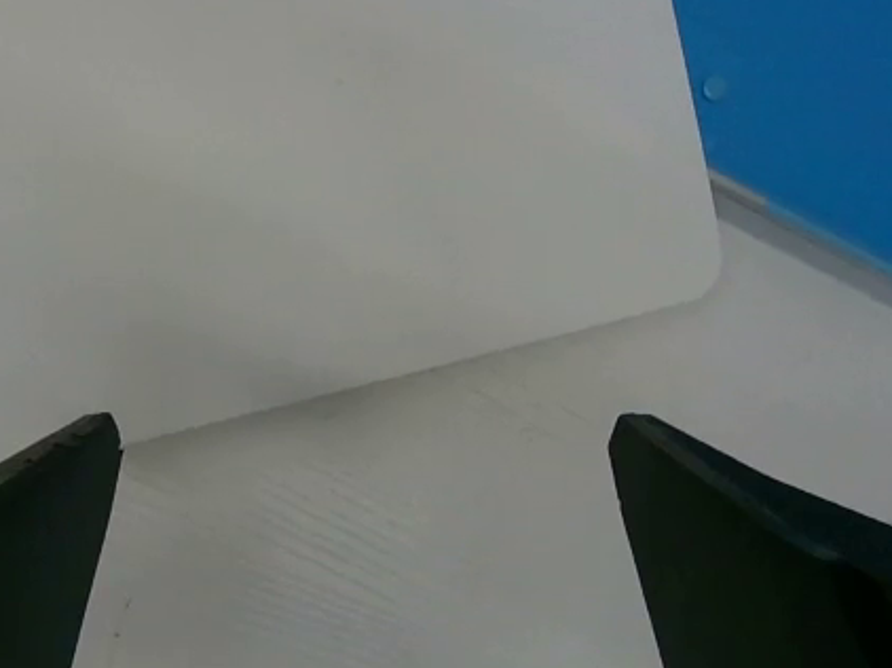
Operator: Find the left/right offset of the blue folder relative to the tips of the gripper.
Robot: 6.1 inches right
Operator: how much further does the gripper need to advance to be level with the blue folder
Robot: 6.5 inches
